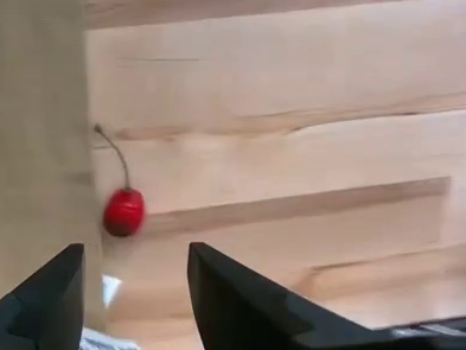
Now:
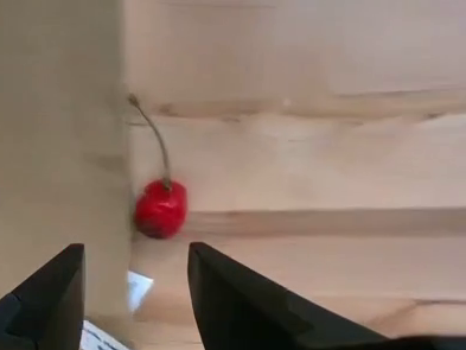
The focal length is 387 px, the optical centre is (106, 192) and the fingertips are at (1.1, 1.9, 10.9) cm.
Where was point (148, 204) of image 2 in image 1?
[116, 209]
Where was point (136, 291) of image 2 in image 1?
[108, 291]
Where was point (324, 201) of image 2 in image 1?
[240, 196]
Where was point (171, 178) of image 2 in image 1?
[131, 187]
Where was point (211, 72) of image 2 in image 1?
[152, 105]
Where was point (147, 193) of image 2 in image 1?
[114, 201]
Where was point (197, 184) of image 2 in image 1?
[148, 191]
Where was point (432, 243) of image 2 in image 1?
[316, 220]
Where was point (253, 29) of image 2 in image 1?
[178, 74]
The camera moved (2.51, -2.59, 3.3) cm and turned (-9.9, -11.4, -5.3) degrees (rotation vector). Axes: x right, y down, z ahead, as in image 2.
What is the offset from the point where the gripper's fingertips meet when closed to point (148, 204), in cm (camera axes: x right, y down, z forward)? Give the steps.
Match in image 1: (116, 209)
Lens distortion: small
Corrected for the turn = (116, 209) rotated by (9.9, 11.4, 5.3) degrees = (196, 146)
Shift in y = 146 − 204 = -58 px
Pixels from centre = 146 − 192 = -46 px
Depth = (focal length × move down − pixels from centre × move ahead) ÷ shift = (387 × (-2.59) − (-46) × 3.3) ÷ (-58) = (-1002.33 − (-151.8)) ÷ (-58) = -850.53 ÷ (-58) = 14.7 cm
Right of the camera = (x − centre x) × depth ÷ focal length = (148 − 106) × 14.7 ÷ 387 = 1.6 cm
Down from the camera = (y − centre y) × depth ÷ focal length = (204 − 192) × 14.7 ÷ 387 = 0.5 cm
From the fingertips = (right, down, depth) − fingertips = (1.6, 0.5, 14.7) − (1.1, 1.9, 10.9) = (0.5, -1.4, 3.8) cm
Is that point where the fingertips would close? no
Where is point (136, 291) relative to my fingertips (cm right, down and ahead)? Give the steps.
Match in image 1: (108, 291)
Lens distortion: small
Corrected for the turn = (108, 291) rotated by (9.9, 11.4, 5.3) degrees = (179, 227)
Shift in y = 227 − 291 = -64 px
Pixels from centre = 227 − 192 = 35 px
Depth = (focal length × move down − pixels from centre × move ahead) ÷ shift = (387 × (-2.59) − 35 × 3.3) ÷ (-64) = (-1002.33 − 115.5) ÷ (-64) = -1117.83 ÷ (-64) = 17.5 cm
Right of the camera = (x − centre x) × depth ÷ focal length = (136 − 106) × 17.5 ÷ 387 = 1.4 cm
Down from the camera = (y − centre y) × depth ÷ focal length = (291 − 192) × 17.5 ÷ 387 = 4.5 cm
From the fingertips = (right, down, depth) − fingertips = (1.4, 4.5, 17.5) − (1.1, 1.9, 10.9) = (0.3, 2.6, 6.6) cm
Is that point where the fingertips would close? no
